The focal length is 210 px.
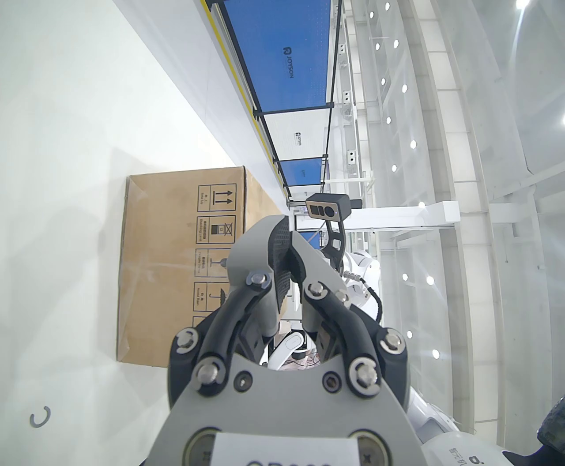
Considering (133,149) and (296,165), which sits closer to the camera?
(133,149)

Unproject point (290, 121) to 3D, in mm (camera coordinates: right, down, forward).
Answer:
(41, -1739, 3230)

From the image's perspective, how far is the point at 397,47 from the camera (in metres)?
5.140

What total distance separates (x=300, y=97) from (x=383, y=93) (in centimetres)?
474.3

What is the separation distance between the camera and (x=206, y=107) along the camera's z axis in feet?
5.596

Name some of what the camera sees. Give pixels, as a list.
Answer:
- small open ring (41, 417)

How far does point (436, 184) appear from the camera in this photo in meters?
4.810

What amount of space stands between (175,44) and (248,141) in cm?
152.8

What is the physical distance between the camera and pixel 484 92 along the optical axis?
367.0cm

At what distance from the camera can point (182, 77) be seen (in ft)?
4.511

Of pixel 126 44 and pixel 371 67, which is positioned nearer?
pixel 126 44

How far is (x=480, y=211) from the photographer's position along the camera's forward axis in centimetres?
413.9

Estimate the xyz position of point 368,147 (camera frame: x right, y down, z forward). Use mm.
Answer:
(2436, -2618, 6341)

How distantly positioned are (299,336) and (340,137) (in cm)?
568.6

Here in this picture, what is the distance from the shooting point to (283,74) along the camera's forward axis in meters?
2.436

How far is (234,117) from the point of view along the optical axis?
7.613 feet

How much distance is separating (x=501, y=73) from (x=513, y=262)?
3401 millimetres

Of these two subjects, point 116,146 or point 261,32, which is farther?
point 261,32
